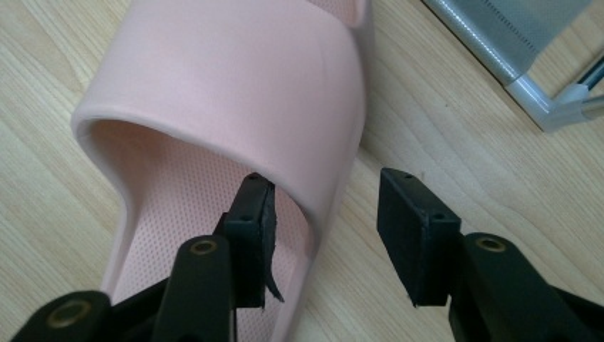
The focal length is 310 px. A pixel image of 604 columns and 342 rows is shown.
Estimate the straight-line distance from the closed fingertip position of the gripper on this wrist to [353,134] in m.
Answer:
0.031

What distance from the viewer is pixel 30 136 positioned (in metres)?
0.157

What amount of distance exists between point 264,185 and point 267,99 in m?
0.026

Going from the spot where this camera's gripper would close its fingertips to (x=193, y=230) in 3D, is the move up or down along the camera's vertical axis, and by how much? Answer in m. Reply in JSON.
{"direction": "down", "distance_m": 0.019}

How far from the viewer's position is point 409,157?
0.551 ft

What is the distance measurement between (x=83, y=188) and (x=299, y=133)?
0.422ft

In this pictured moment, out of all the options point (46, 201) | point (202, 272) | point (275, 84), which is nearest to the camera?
point (202, 272)

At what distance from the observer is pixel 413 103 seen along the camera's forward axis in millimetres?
169

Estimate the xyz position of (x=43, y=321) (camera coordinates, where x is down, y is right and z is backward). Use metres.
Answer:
(0.025, -0.043, -0.052)

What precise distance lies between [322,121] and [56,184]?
144mm

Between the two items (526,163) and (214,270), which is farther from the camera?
(526,163)

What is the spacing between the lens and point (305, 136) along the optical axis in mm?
96

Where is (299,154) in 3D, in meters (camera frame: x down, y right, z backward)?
(-0.005, 0.000, -0.093)

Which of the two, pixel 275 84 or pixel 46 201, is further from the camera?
pixel 46 201

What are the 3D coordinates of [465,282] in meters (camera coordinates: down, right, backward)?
(0.024, 0.036, -0.067)

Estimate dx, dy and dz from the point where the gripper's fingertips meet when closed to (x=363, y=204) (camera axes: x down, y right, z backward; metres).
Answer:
(0.011, 0.024, -0.053)

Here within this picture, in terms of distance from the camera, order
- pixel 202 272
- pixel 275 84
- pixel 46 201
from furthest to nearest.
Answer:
pixel 46 201 → pixel 275 84 → pixel 202 272

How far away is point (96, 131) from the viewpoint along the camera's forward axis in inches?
3.59

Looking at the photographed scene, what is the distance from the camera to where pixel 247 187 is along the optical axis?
0.296 feet

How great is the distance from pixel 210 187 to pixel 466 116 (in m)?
0.141

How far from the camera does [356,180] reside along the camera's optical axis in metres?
0.165

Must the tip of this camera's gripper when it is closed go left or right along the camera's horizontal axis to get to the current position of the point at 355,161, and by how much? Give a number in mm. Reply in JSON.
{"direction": "right", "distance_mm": 20}

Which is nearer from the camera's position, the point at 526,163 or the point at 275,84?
the point at 275,84

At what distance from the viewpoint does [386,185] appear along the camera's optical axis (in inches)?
3.76

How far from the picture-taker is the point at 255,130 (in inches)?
3.36

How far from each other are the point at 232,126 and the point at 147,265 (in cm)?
8.4

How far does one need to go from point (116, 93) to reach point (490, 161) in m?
0.178
